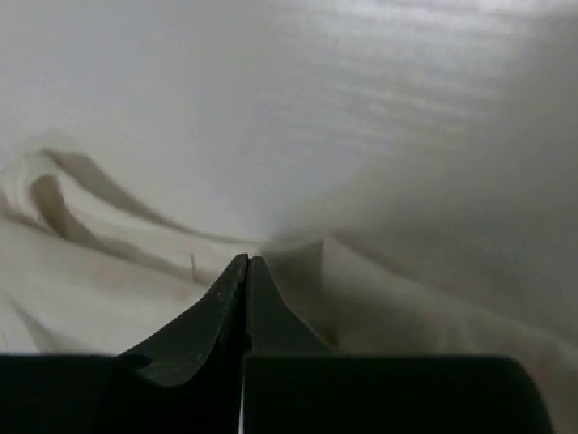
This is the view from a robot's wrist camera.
The spot at pixel (429, 76) or the cream cloth at (102, 268), farther from camera?
Answer:
cream cloth at (102, 268)
The spot at pixel (115, 73) from the cream cloth at (102, 268), distance, in centimeters? Roughly is fine. Digits only.
Answer:
7
Determine whether the spot at pixel (446, 289) or the spot at pixel (115, 73) is closer to the camera.
Answer:
spot at pixel (446, 289)
Compared with the spot at pixel (464, 191), is the spot at pixel (134, 149) farther from the camera? Reply YES or NO.
Answer:
YES.
